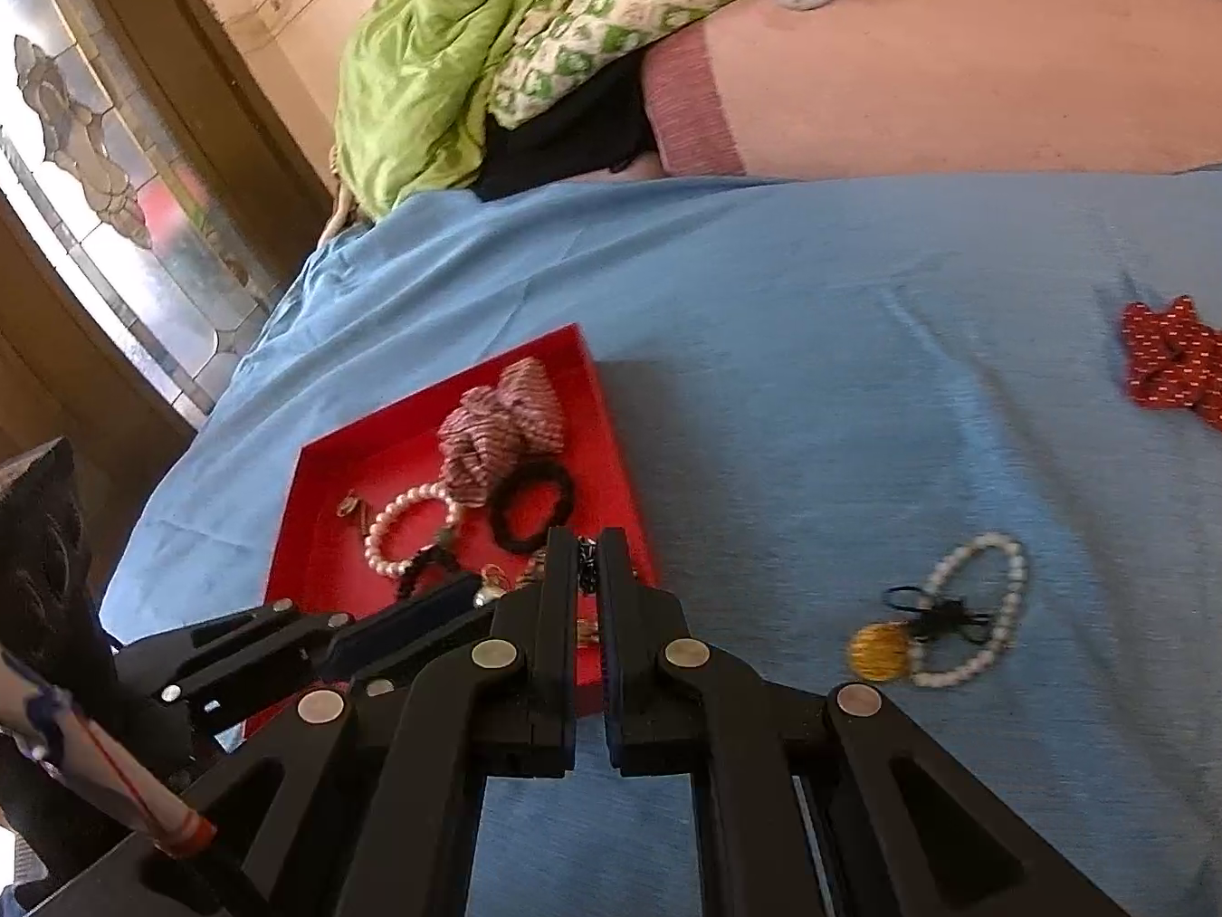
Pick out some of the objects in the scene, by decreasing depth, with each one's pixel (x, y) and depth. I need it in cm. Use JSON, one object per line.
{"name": "black cloth", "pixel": [604, 123], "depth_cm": 59.6}
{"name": "red tray", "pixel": [319, 564], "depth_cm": 34.1}
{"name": "pearl bracelet", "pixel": [387, 517], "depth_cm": 34.1}
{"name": "pink striped scrunchie", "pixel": [491, 430], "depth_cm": 32.2}
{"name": "black hair tie", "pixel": [529, 472], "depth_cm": 32.0}
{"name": "gold round pendant", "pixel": [879, 652], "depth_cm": 17.9}
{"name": "black hair tie", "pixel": [933, 617], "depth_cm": 17.4}
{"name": "pearl bracelet", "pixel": [1004, 625], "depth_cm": 15.8}

